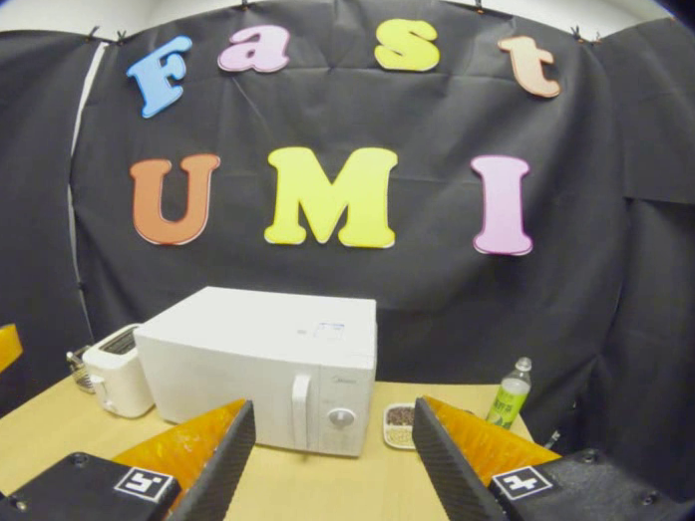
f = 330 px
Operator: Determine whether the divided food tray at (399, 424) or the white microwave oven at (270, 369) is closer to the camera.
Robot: The white microwave oven
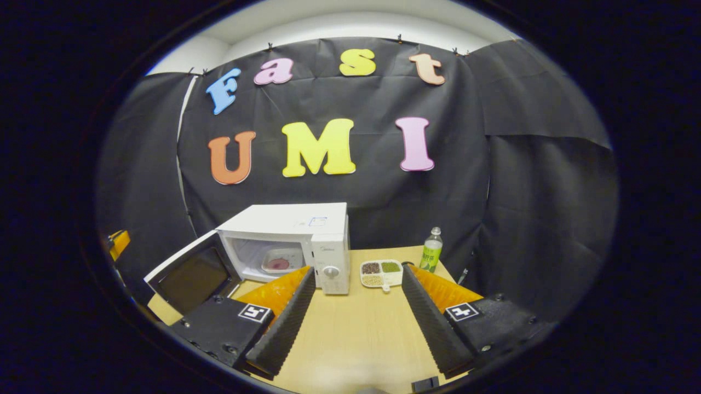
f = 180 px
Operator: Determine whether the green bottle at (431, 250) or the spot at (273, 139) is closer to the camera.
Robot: The green bottle at (431, 250)
